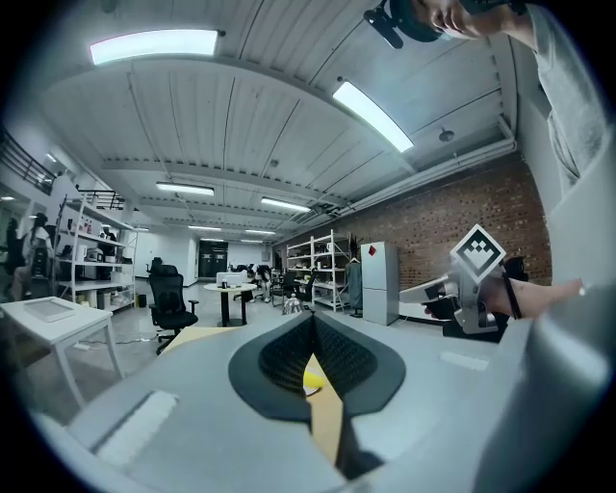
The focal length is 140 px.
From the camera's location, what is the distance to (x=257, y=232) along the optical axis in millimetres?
5309

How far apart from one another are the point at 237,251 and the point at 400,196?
546.7 cm

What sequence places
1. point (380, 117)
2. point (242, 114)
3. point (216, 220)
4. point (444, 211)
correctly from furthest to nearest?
point (216, 220) → point (444, 211) → point (242, 114) → point (380, 117)

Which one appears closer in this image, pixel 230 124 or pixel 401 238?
pixel 230 124

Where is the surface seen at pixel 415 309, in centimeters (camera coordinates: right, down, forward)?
(195.4, 124.6, 220.5)

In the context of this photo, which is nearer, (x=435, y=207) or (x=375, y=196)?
(x=435, y=207)

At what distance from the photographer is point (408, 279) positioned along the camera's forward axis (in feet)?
7.882

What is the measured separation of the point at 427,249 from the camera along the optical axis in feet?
7.050

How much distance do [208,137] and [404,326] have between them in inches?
169.18

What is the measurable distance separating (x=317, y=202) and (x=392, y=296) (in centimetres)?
291.7

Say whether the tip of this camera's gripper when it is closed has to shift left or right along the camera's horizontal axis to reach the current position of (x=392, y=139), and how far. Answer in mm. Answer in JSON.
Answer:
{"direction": "right", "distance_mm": 923}

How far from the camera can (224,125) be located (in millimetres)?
1407

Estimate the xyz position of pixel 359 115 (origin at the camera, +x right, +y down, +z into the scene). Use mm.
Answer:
(468, -1205, 1068)

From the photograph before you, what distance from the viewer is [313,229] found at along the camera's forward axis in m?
5.302

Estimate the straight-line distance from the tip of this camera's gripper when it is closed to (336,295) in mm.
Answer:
3465

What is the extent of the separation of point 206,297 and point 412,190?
636.0 cm

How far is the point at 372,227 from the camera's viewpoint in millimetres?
3205

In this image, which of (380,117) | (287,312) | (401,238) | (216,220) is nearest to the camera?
(287,312)

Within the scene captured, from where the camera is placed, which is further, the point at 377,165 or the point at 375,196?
the point at 375,196

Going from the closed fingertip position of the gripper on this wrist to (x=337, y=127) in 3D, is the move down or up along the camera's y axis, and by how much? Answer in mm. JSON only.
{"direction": "up", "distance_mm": 1557}

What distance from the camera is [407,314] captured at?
90.95 inches

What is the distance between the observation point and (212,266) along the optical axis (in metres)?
4.960

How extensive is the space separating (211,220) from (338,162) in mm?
4870

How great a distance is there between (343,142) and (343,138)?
7.3 centimetres

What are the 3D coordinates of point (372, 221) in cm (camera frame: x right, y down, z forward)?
(146.1, -48.5, 324.2)

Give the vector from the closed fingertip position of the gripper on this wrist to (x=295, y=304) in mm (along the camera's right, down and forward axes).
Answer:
(-91, 295, 661)

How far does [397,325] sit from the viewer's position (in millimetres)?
2148
